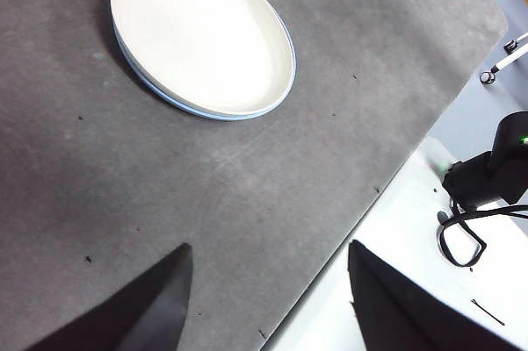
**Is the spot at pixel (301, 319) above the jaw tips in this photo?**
No.

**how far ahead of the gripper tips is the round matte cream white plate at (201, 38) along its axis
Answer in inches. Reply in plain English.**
Measured along the approach axis, the fingertips are short of the round matte cream white plate at (201, 38) by 14.0 in.

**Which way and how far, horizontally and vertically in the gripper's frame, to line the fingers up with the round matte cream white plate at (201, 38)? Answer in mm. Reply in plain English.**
Aligning the claw with the round matte cream white plate at (201, 38) in the tool frame takes 79 mm left and 40 mm up.

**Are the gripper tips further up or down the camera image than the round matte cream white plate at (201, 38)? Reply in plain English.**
In the camera image, the gripper tips appear further down.

